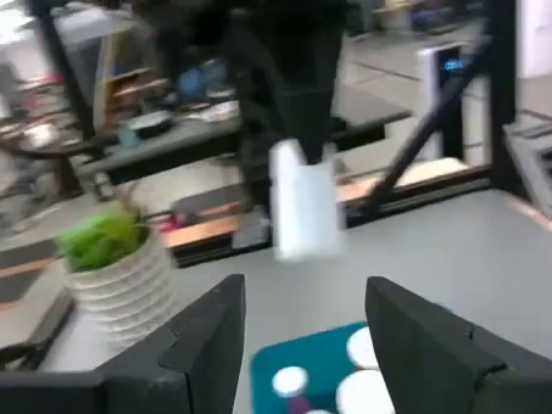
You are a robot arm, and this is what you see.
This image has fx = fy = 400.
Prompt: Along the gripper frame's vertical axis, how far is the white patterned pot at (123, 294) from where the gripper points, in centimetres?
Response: Down 18.7 centimetres.

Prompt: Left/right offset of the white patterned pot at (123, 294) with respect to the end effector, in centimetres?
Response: Left 18.9 centimetres.

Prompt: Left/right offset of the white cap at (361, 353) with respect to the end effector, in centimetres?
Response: Right 6.3 centimetres.

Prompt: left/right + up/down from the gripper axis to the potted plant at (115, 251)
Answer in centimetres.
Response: Left 20.2 centimetres, down 14.1 centimetres.

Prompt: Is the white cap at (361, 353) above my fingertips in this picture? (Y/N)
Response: N.

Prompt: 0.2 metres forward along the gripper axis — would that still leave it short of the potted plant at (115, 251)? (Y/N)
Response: Y.

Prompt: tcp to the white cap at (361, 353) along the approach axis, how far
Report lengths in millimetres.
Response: Approximately 172 millimetres.

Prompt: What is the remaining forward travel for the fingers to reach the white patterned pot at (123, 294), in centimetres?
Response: Approximately 31.8 centimetres.

